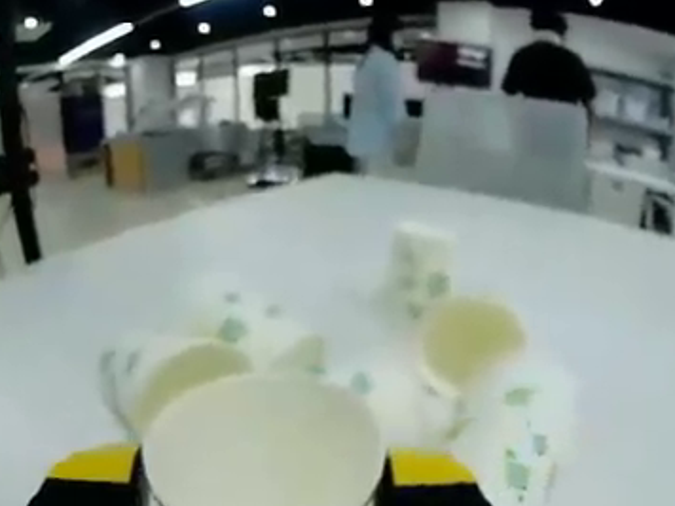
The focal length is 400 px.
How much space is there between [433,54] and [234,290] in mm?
2891

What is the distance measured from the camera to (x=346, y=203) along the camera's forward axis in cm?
77.1

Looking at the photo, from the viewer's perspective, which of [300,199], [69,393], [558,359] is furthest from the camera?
[300,199]

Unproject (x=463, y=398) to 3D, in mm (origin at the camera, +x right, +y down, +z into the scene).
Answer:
(60, 65, 171)

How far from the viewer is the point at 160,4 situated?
13.714 feet

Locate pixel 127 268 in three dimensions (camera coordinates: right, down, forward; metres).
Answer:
(-0.251, 0.017, 0.438)

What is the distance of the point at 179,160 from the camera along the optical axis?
5162 millimetres

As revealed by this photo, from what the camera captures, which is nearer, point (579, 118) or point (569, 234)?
point (569, 234)

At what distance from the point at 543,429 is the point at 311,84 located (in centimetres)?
584.4

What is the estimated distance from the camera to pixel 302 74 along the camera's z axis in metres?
5.352

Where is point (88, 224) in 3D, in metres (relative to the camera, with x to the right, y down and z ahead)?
(-2.431, -0.310, 3.412)

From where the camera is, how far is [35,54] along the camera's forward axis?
413.8 centimetres

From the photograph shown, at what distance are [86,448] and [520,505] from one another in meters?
0.222

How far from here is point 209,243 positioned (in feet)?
1.738

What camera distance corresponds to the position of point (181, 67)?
16.041ft

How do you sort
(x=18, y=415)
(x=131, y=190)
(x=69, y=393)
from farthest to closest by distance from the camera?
(x=131, y=190)
(x=69, y=393)
(x=18, y=415)

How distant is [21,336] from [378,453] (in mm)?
343

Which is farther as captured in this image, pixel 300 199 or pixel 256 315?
pixel 300 199

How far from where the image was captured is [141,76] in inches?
187.63

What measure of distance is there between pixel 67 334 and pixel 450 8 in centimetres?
557.3

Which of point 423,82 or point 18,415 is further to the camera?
point 423,82

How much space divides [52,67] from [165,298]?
6226 millimetres

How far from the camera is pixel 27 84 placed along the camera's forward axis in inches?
168.35
